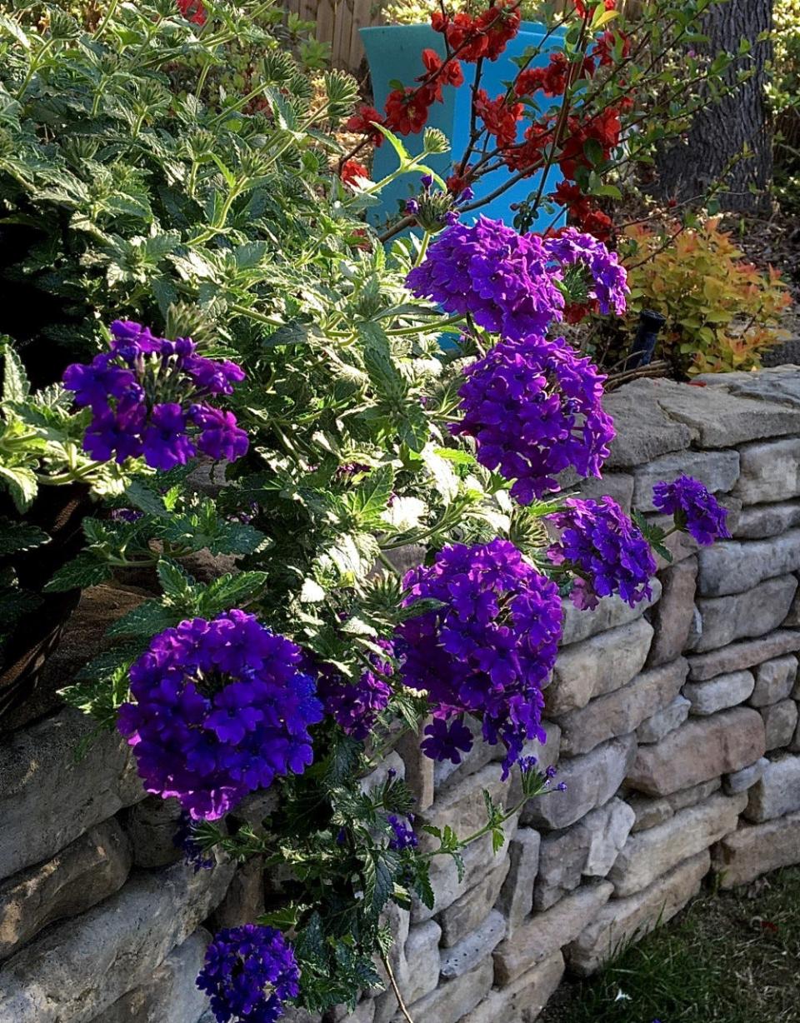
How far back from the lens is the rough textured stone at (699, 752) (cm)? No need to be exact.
220 cm.

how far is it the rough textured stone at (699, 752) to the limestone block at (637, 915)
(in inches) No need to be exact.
9 in.

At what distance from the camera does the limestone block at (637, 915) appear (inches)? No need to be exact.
86 in.

